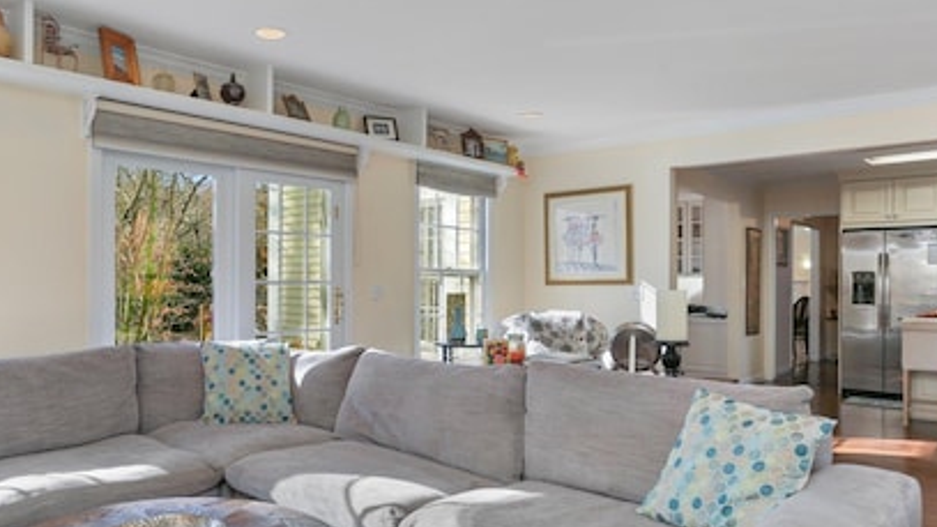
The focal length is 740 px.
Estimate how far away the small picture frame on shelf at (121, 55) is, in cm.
382.0
